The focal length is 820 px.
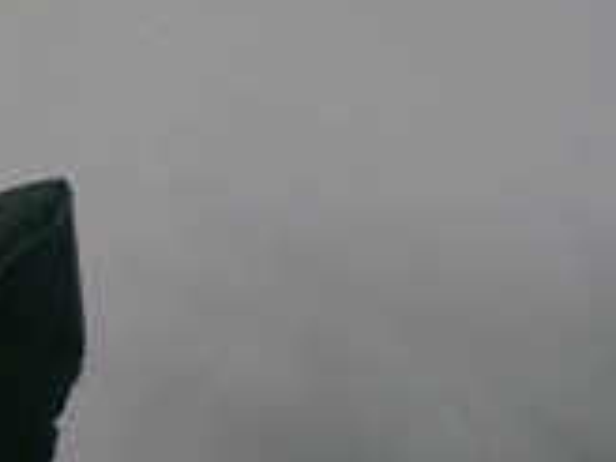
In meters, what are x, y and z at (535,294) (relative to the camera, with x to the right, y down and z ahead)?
(0.037, 0.010, 0.134)

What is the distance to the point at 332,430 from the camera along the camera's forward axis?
126 millimetres

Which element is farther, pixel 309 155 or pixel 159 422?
pixel 309 155

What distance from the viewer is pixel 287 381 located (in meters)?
0.131

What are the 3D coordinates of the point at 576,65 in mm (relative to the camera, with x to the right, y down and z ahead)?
(54, -33, 161)

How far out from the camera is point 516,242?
0.458 feet

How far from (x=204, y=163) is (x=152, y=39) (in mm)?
39

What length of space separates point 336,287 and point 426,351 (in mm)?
19

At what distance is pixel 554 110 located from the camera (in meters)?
0.155

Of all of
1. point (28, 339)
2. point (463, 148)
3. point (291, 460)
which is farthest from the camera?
point (463, 148)

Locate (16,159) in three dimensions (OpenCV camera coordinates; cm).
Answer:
(-5.8, -1.4, 16.4)

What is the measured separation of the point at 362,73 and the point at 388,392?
2.71 inches

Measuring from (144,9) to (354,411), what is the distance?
0.108m

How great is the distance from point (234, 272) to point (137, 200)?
0.085 ft

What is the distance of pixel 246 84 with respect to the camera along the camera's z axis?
0.553ft

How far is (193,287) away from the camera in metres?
0.143

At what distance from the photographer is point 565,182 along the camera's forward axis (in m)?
0.145

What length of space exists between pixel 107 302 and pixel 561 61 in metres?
0.099

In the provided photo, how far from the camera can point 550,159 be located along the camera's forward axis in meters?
0.149

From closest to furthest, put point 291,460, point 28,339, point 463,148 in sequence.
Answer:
point 28,339 < point 291,460 < point 463,148

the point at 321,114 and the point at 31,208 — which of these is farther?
the point at 321,114

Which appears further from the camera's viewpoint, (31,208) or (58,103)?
(58,103)

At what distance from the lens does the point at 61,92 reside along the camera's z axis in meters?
0.173
